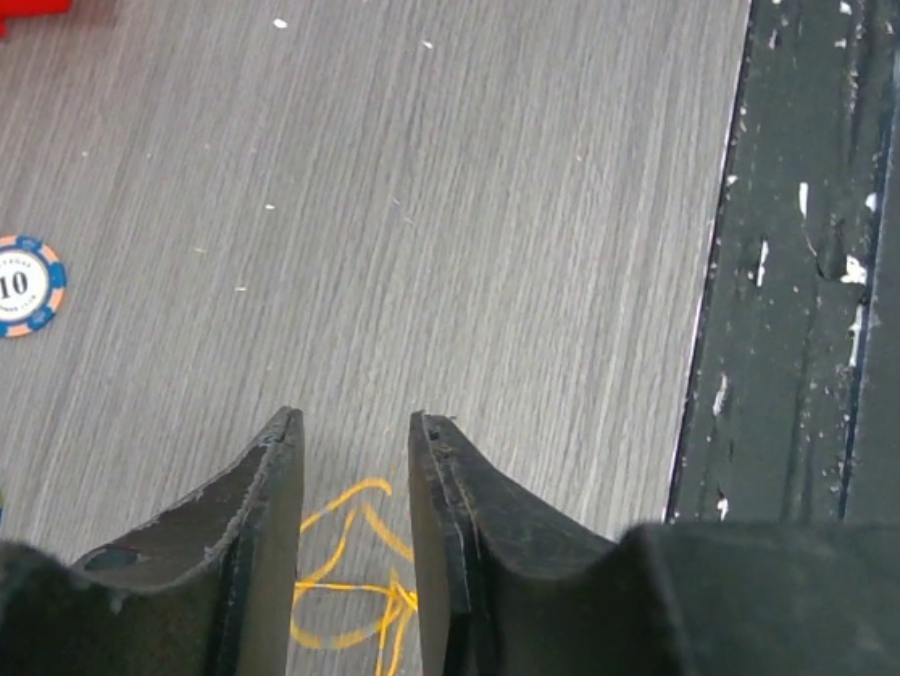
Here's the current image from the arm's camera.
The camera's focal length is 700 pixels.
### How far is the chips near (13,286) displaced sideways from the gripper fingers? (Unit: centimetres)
left by 13.7 centimetres

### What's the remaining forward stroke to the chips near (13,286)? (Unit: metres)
0.106 metres

